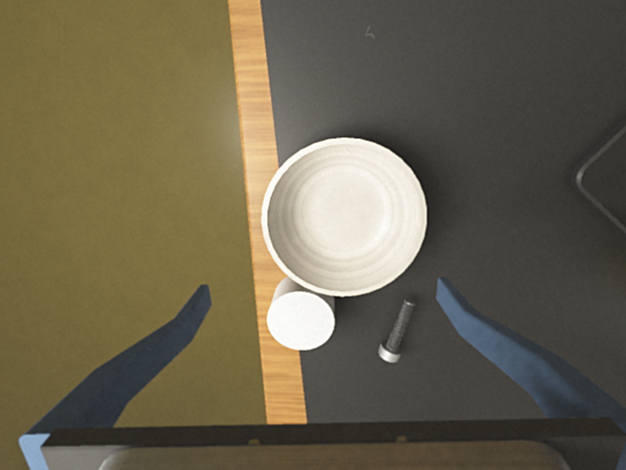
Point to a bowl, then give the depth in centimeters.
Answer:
[343,216], 22.2 centimeters

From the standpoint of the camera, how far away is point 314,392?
27.4 centimetres

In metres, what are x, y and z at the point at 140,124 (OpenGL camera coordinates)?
(-0.474, 0.302, -0.956)

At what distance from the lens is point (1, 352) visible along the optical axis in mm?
1242

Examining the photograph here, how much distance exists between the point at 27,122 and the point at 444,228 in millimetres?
1193

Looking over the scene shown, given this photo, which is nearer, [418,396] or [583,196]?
[583,196]

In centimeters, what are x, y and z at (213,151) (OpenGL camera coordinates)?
(-27.6, 23.3, -97.0)

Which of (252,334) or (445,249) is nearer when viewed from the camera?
(445,249)

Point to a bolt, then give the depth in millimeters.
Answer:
(391, 345), 244 millimeters

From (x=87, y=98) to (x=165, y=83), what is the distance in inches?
8.81

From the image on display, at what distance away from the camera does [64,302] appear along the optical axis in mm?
1159

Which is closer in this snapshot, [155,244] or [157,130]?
[157,130]

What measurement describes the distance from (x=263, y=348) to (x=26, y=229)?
1.181 m

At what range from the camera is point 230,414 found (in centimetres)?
128.2

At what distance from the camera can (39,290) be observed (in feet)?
3.769

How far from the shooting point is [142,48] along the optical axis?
89.3 centimetres

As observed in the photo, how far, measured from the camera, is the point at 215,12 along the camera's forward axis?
85.8 cm

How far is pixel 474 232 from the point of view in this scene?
22.5 centimetres

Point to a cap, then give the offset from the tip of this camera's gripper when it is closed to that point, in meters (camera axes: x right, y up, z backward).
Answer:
(300, 315), offset (-0.012, -0.023, -0.051)

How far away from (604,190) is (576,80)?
0.065m
